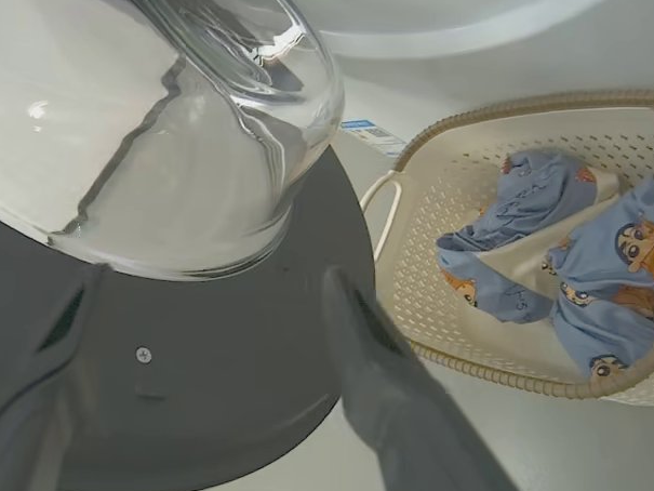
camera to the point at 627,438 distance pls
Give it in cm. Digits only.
48.7
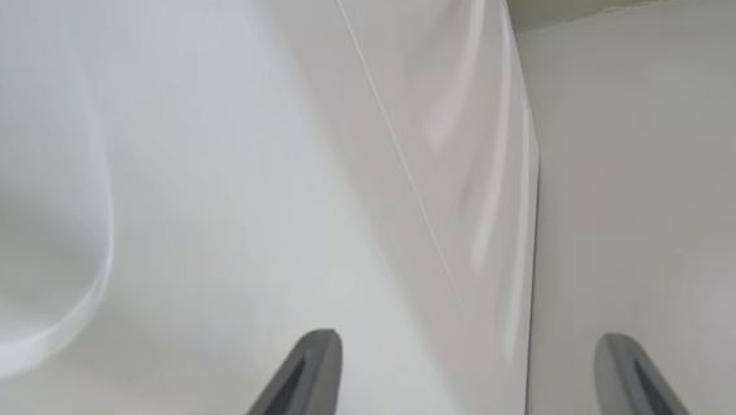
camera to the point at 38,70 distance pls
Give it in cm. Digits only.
25.4
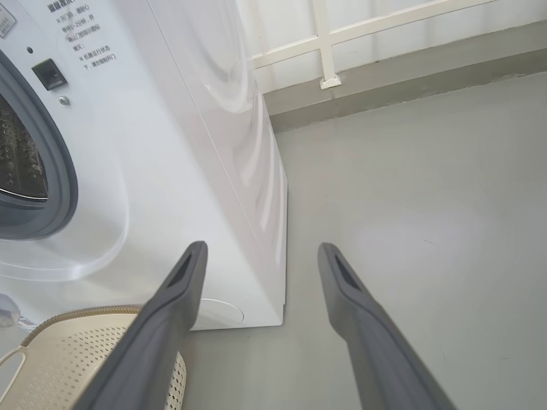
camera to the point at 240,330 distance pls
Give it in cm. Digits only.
49.8
